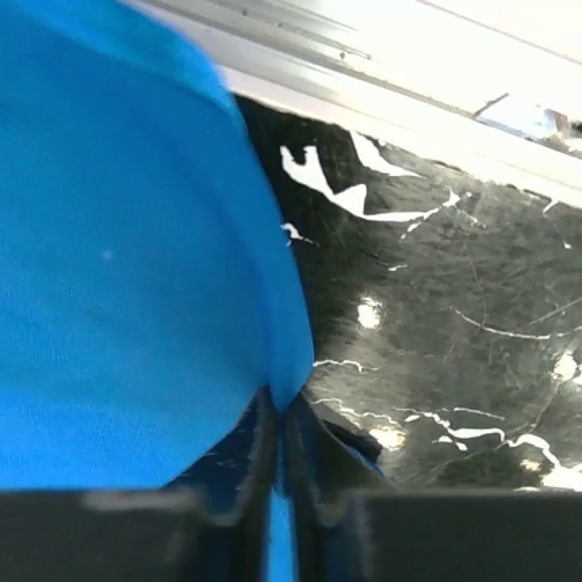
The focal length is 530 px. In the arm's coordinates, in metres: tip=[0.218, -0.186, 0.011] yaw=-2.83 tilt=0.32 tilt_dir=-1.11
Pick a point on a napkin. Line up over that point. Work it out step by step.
Napkin: pixel (50, 244)
Spot straight below the gripper: (279, 399)
Error right in the image ≈ -0.055 m
Error up in the image ≈ 0.046 m
Image right, in the arm's axes = (cos(yaw), sin(yaw)) = (cos(-2.83), sin(-2.83)) = (-0.952, -0.307)
Image up, in the arm's axes = (-sin(yaw), cos(yaw)) = (0.307, -0.952)
Move = error right × image right + error up × image up = -0.055 × (-0.952, -0.307) + 0.046 × (0.307, -0.952) = (0.066, -0.027) m
Goal = tip + move = (0.218, -0.186) + (0.066, -0.027) = (0.284, -0.213) m
Length of the move = √(0.066² + (-0.027)²) = 0.071 m
Already lined up (within 0.02 m)? 0.071 ≥ 0.02, so no
